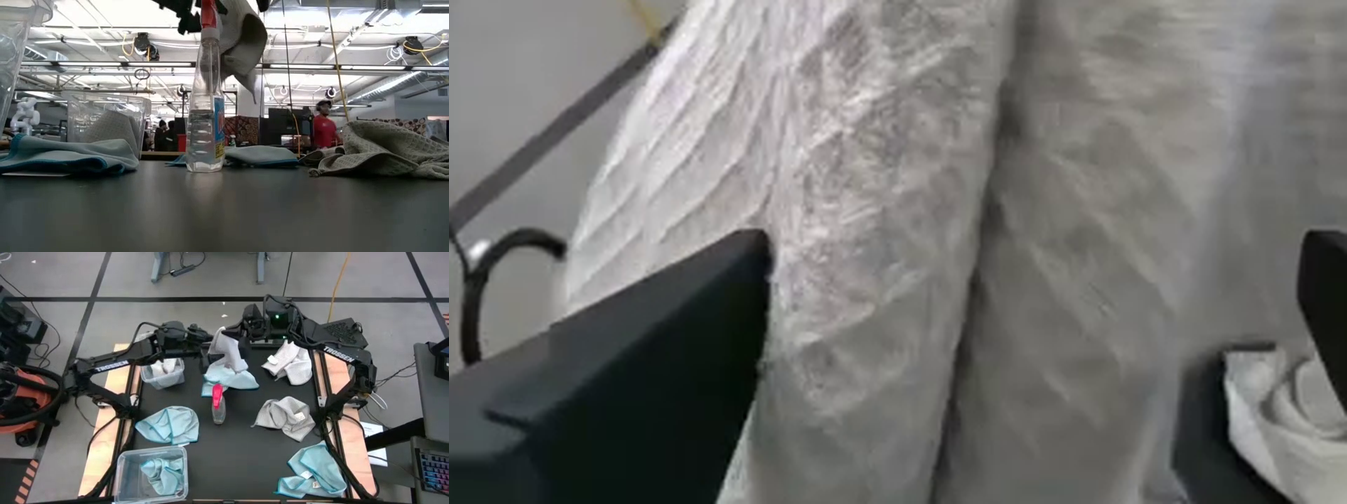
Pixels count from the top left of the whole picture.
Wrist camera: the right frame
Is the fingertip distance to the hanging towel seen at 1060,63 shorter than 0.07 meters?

yes

